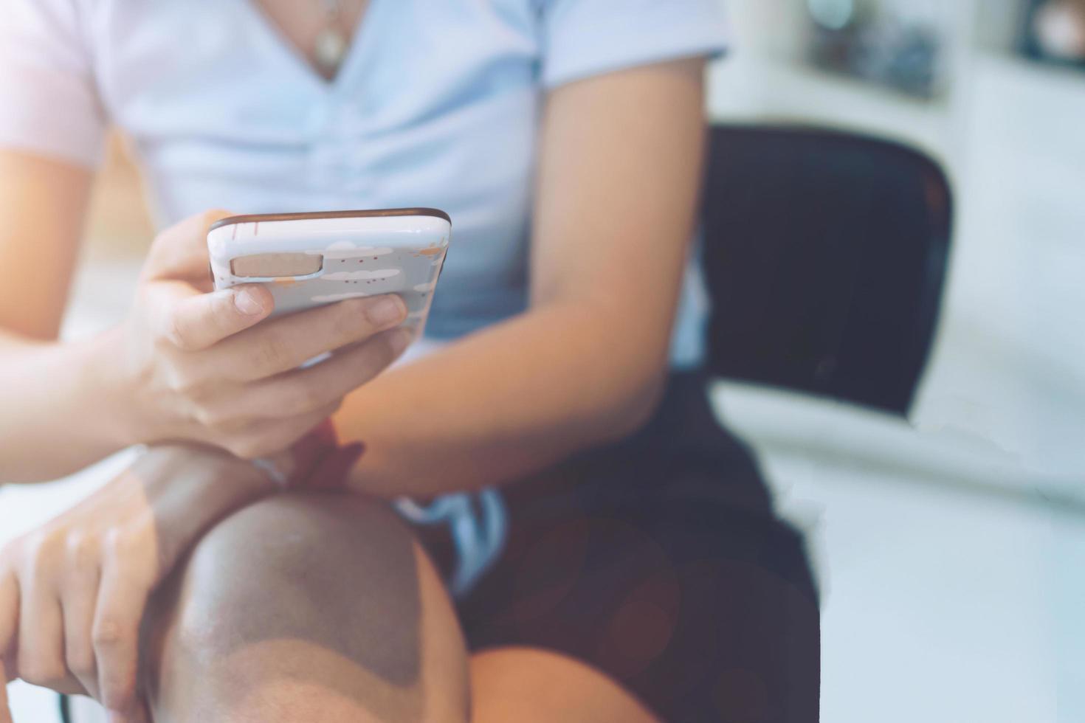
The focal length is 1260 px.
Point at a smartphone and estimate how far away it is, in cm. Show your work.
Pixel: (335, 256)
Opposite edges: (209, 254), (443, 258)
Size in pixels = sqrt((443 - 209)^2 + (258 - 254)^2) = 234 px
Real size ≈ 8.1 cm
Depth = focal length * real size / size in pixels = 1260 * 8.1 / 234 = 43.6 cm
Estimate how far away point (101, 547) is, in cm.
51.5
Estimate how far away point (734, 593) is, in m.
0.584
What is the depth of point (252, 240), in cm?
42.7
